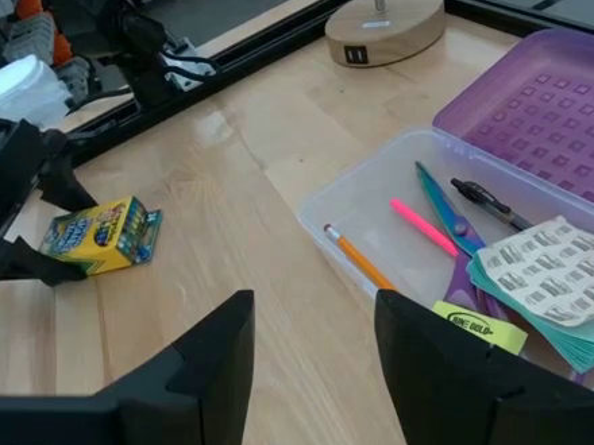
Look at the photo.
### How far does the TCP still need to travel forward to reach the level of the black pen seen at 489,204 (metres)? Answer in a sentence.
The forward distance from the fingertips along the tool axis to the black pen seen at 489,204 is 0.20 m.

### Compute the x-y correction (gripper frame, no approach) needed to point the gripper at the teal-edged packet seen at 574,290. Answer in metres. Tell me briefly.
It's 0.15 m to the right and 0.05 m down.

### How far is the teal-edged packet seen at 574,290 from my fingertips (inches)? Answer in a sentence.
The teal-edged packet seen at 574,290 is located 7 in from the end effector's fingertips.

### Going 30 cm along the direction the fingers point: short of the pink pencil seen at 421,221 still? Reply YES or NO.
NO

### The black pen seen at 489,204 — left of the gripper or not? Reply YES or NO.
NO

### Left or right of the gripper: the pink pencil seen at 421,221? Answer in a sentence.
To center on the pink pencil seen at 421,221, the arm must translate right.

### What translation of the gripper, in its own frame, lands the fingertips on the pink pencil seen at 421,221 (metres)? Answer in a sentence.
You'd move 0.10 m to the right, 0.05 m down and 0.20 m forward.

